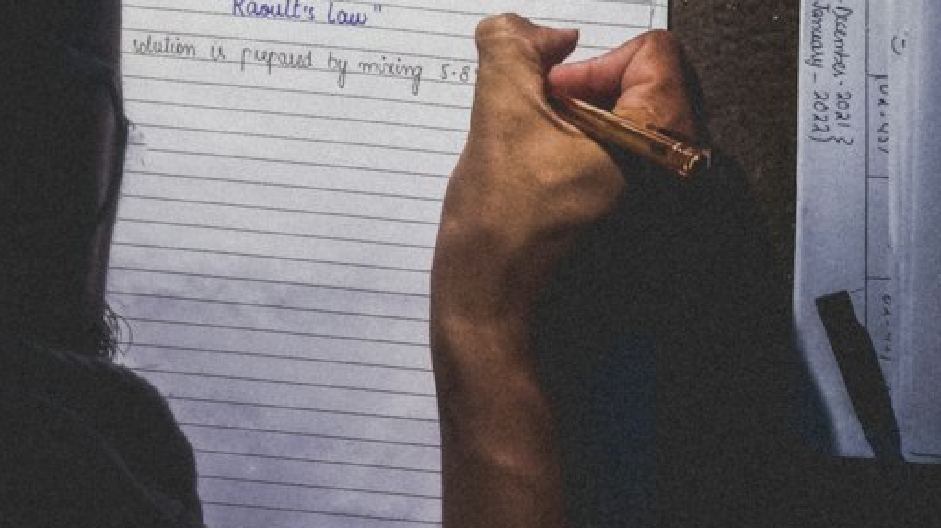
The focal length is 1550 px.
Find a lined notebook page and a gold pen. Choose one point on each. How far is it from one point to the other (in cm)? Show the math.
Lined notebook page: pixel (332, 240), depth ≈ 51.9 cm
Gold pen: pixel (634, 137), depth ≈ 49.4 cm
Difference across the image ≈ 10.3 cm
Depth difference = 51.9 - 49.4 = 2.5 cm
Distance = √(difference across the image² + depth difference²) = √(10.3² + 2.5²) = 10.6 cm
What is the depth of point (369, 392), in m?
0.515
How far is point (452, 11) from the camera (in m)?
0.521
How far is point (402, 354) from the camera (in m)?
0.515
